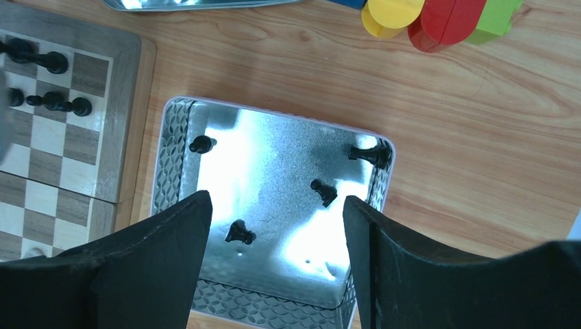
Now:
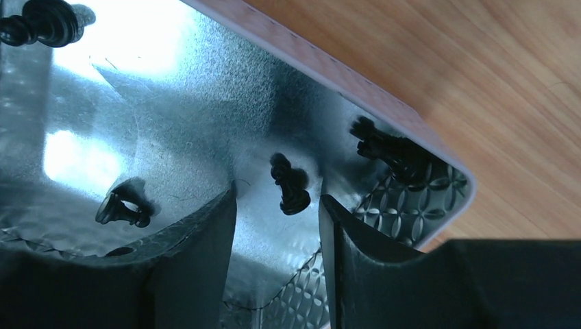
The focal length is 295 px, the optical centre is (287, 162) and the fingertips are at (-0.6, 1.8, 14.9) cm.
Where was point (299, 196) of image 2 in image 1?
[330, 197]
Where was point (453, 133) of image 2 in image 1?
[408, 139]
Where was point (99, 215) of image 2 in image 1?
[226, 237]
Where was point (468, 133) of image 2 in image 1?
[418, 137]
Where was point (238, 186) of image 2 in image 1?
[295, 202]
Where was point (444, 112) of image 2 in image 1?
[395, 129]
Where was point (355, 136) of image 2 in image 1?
[345, 155]
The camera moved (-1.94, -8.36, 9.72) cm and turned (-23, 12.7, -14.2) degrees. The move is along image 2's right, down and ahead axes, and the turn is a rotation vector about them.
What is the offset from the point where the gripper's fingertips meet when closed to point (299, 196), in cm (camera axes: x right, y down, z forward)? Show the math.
In image 1: (330, 197)
Lens distortion: small
Corrected for the turn = (330, 197) rotated by (23, -12.7, 14.2) degrees = (269, 79)
Shift in y = 79 − 196 = -117 px
Pixels from centre = 79 − 162 = -83 px
Depth = (focal length × move down − pixels from centre × move ahead) ÷ shift = (295 × (-8.36) − (-83) × 9.72) ÷ (-117) = (-2466.2 − (-806.76)) ÷ (-117) = -1659.44 ÷ (-117) = 14.2 cm
Right of the camera = (x − centre x) × depth ÷ focal length = (299 − 287) × 14.2 ÷ 295 = 0.6 cm
Down from the camera = (y − centre y) × depth ÷ focal length = (196 − 162) × 14.2 ÷ 295 = 1.6 cm
Offset = (right, down, depth) − fingertips = (0.6, 1.6, 14.2) − (-0.6, 1.8, 14.9) = (1.2, -0.2, -0.7) cm
Between the fingers? yes
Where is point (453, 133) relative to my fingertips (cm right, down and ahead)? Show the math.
In image 1: (408, 139)
Lens distortion: small
Corrected for the turn = (408, 139) rotated by (23, -12.7, 14.2) degrees = (362, 41)
Shift in y = 41 − 133 = -92 px
Pixels from centre = 41 − 162 = -121 px
Depth = (focal length × move down − pixels from centre × move ahead) ÷ shift = (295 × (-8.36) − (-121) × 9.72) ÷ (-92) = (-2466.2 − (-1176.12)) ÷ (-92) = -1290.08 ÷ (-92) = 14.0 cm
Right of the camera = (x − centre x) × depth ÷ focal length = (453 − 287) × 14.0 ÷ 295 = 7.9 cm
Down from the camera = (y − centre y) × depth ÷ focal length = (133 − 162) × 14.0 ÷ 295 = -1.4 cm
Offset = (right, down, depth) − fingertips = (7.9, -1.4, 14.0) − (-0.6, 1.8, 14.9) = (8.5, -3.2, -0.9) cm
Between the fingers? no
